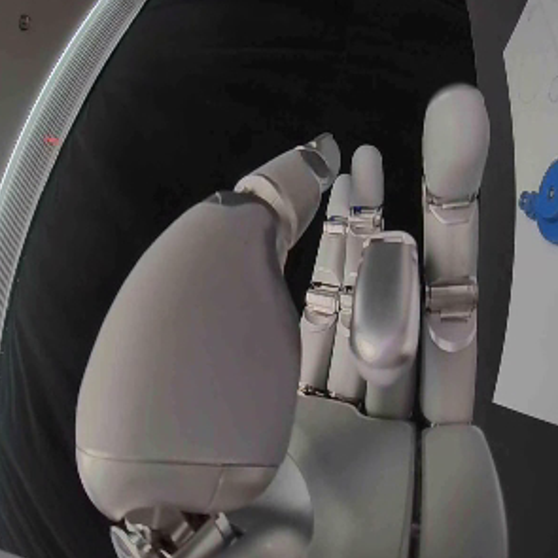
The surface at column 78, row 290 or the surface at column 277, row 42: which one is nearer the camera? the surface at column 277, row 42
Less than 2 m from the camera: is that where the surface at column 140, row 29 is? True or false? true
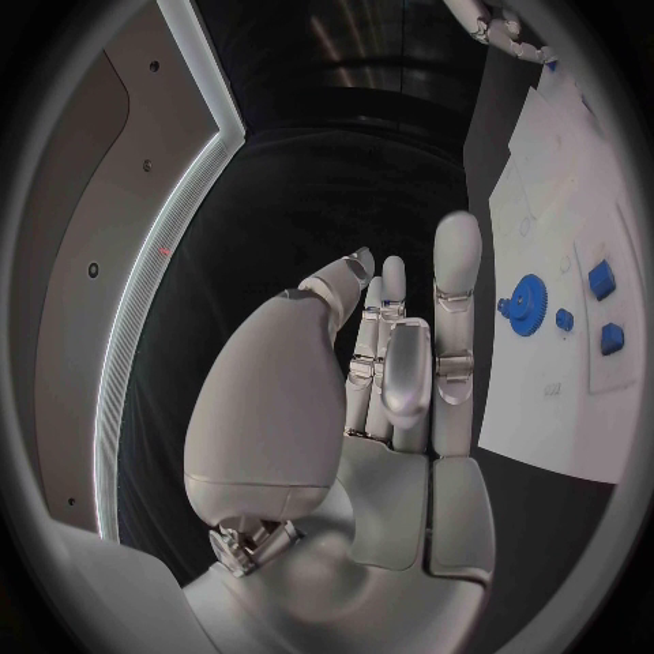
The surface at column 176, row 455 or the surface at column 245, row 173: which one is nearer the camera? the surface at column 176, row 455
Less than 2 m from the camera: is that where the surface at column 327, row 181 is? True or false? true
